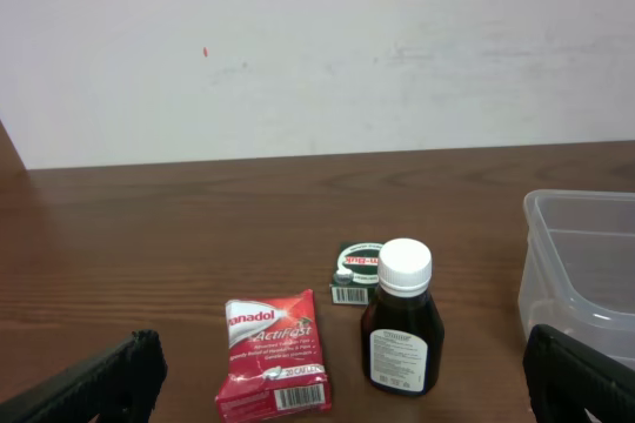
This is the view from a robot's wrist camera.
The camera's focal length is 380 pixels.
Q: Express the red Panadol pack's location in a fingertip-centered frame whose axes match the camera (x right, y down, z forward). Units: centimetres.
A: (-3.6, 7.5, 14.2)
